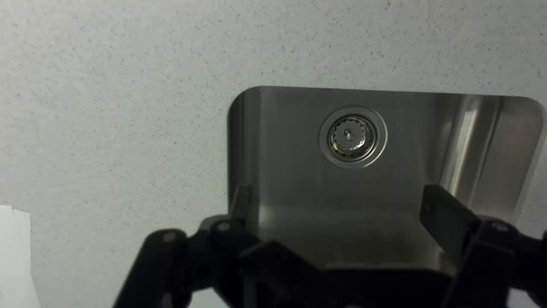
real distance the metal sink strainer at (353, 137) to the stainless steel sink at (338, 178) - 7.9 cm
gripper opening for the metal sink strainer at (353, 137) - 11.7 cm
